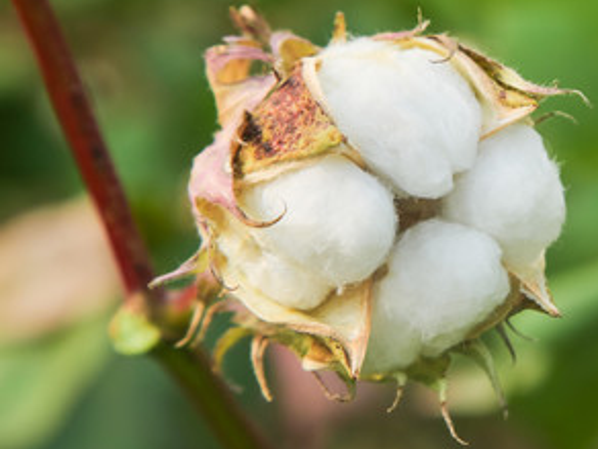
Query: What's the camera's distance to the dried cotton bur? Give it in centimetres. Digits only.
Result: 25.1
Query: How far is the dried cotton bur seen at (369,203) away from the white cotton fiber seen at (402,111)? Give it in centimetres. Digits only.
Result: 1.2
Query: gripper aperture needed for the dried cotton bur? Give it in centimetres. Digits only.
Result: 4.4
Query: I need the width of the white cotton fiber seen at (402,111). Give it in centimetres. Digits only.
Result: 1.5
